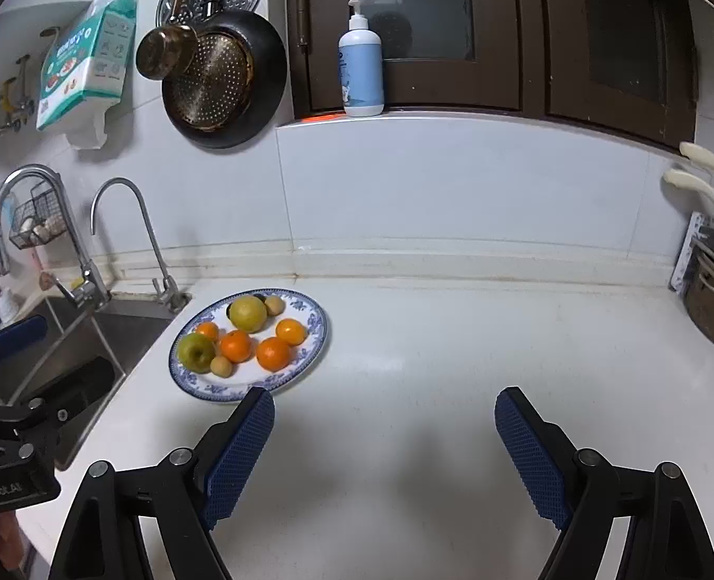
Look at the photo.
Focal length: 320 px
What is the direct line distance between the green apple at (196, 352) and point (562, 161)? (in centimeters) A rough figure will do. Format: JSON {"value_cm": 55}
What is the direct line distance between the yellow-green pear at (247, 313) and the blue-patterned white plate at (311, 352)? (in centimeters) A rough figure will do. Format: JSON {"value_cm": 10}
What is the direct line distance between point (285, 155) and point (564, 305)? (in centimeters) A rough figure will do. Format: JSON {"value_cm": 47}
What is the direct line distance between point (395, 365) and point (593, 274)? (in centimeters) A rough figure will do. Format: JSON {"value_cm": 37}
